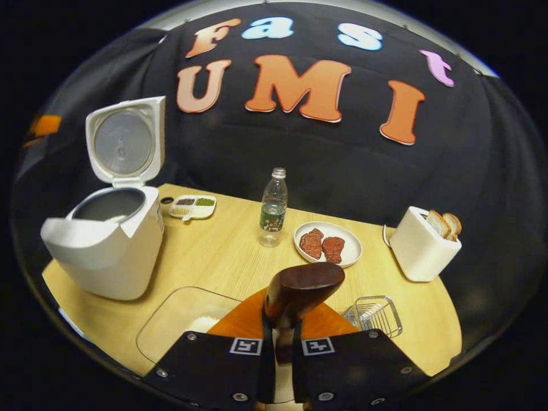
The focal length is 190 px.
How far into the scene is the surface at (362, 281), counting from the camera, in cm? A rough figure will do. Tell me briefly.

Roughly 37 cm.

If I'm looking through this camera, how far away is the surface at (425, 138), in cm? A rough figure will do. Tell me briefly.

The camera is 50 cm from the surface at (425, 138).

How far does the surface at (154, 257) lie from the point of view of this shot, in cm? A rough figure will do. Tell me briefly.

The camera is 32 cm from the surface at (154, 257).

How much distance separates the camera from the surface at (418, 301), in cm? A rough figure will do. Tell me briefly.

Its depth is about 29 cm.

How much distance separates the camera from the surface at (355, 227), in cm? A rough figure will do. Tell me briefly.

62 cm or so.

Between the surface at (154, 257) and the surface at (425, 138), what's the distance, in cm? A rough figure will do. Tell me briefly.

That's roughly 98 cm.

what depth is the surface at (237, 333) at
Report lengths in cm. A rough figure will do. Tell me briefly.

I'd say 7 cm.

